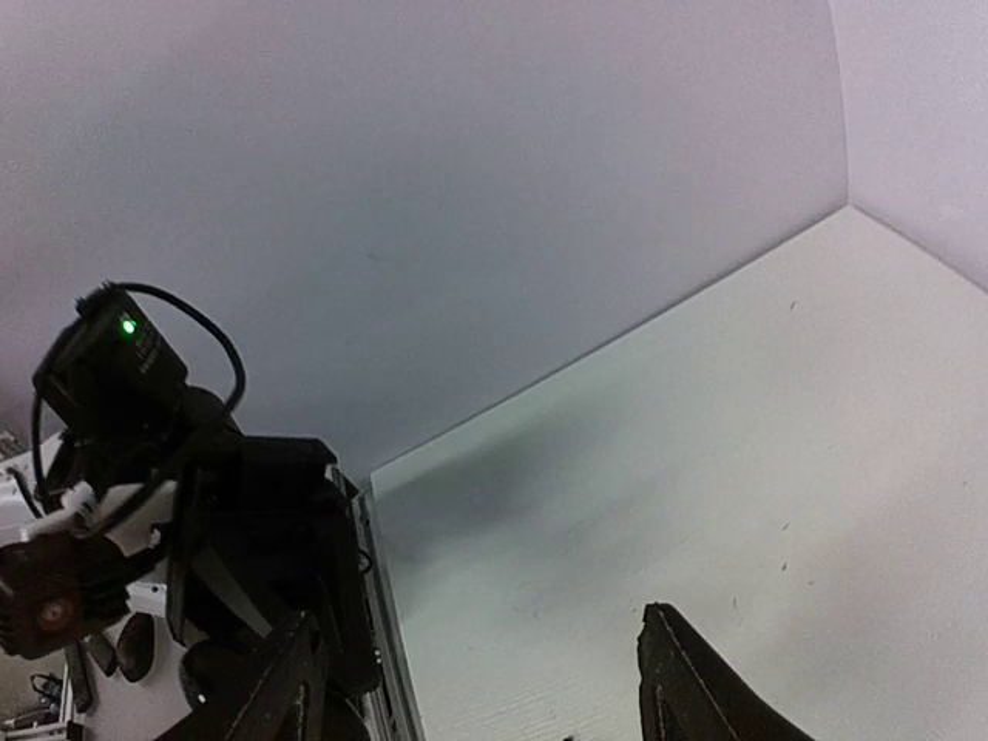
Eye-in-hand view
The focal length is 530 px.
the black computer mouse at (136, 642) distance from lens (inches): 20.6
